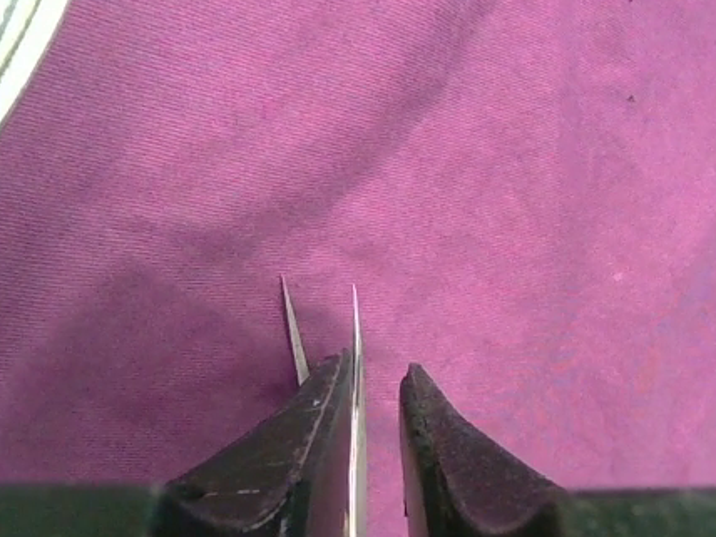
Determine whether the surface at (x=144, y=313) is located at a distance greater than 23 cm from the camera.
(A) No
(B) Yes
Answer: A
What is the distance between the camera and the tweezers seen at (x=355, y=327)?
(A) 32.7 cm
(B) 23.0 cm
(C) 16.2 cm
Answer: C
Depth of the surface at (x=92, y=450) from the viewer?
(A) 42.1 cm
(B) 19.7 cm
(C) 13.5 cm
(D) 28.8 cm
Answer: C
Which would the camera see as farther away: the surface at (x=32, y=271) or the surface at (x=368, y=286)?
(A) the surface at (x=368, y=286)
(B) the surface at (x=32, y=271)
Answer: A
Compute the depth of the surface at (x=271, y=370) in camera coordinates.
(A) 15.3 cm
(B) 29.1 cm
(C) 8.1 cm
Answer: A
